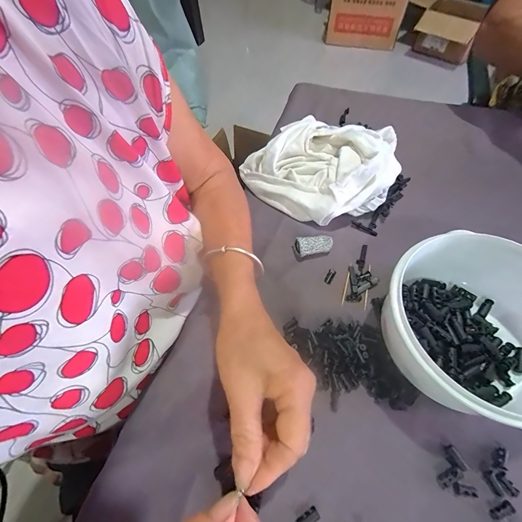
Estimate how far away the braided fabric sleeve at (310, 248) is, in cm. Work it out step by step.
Edges: (293, 248), (333, 243)
Real span ≈ 5.1 cm
Span in pixels = √((333 - 293)² + (248 - 243)²) = 40 px
Focal length ≈ 280 px
Depth = focal length · real span / span in pixels = 280 · 5.1 / 40 = 35.7 cm
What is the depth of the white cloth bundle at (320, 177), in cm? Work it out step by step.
Edges: (239, 168), (401, 168)
Real span ≈ 23.5 cm
Span in pixels = 401 - 239 = 162 px
Depth = focal length · real span / span in pixels = 280 · 23.5 / 162 = 40.6 cm
